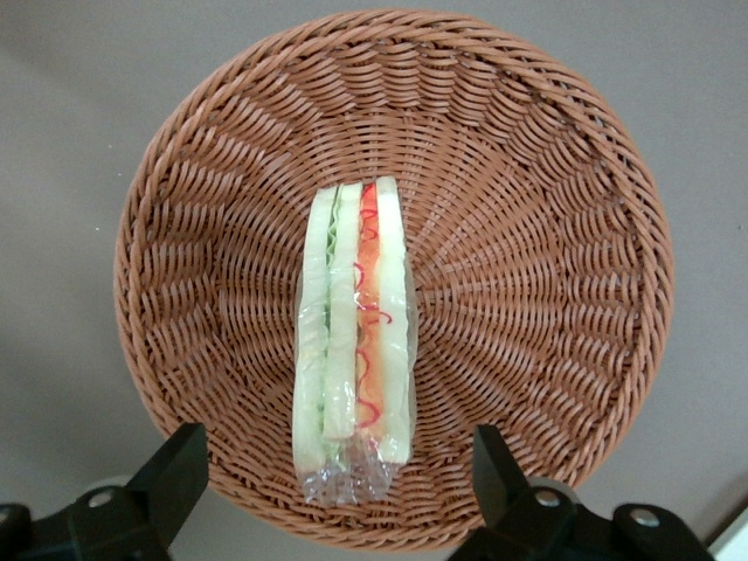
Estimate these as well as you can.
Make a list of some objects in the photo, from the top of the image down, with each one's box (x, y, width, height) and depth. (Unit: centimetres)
1. brown wicker basket: [115, 11, 558, 539]; 26.6 cm
2. wrapped sandwich: [292, 178, 125, 327]; 17.8 cm

